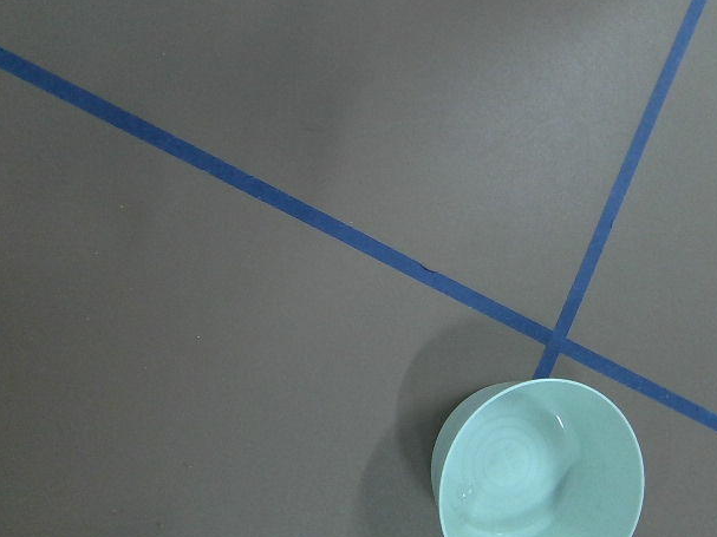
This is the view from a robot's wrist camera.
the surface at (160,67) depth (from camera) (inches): 11.6
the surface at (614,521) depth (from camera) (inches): 12.1
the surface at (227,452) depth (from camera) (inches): 11.9
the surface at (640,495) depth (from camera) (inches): 11.8
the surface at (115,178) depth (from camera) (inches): 11.5
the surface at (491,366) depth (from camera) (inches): 13.0
